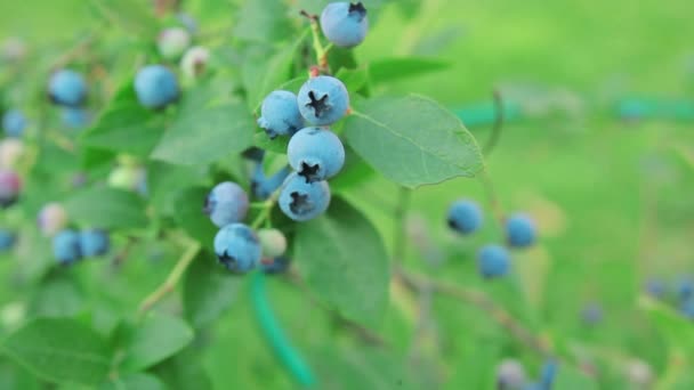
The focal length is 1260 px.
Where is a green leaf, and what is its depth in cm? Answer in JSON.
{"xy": [412, 140], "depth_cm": 34.5}
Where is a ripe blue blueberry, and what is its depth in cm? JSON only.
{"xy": [315, 154], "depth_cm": 33.5}
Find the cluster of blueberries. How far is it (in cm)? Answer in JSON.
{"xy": [492, 252], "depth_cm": 53.1}
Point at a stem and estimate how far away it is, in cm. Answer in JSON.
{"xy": [477, 302], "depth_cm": 55.0}
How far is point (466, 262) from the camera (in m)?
0.63
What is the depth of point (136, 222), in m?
0.46
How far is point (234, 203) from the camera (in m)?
0.39
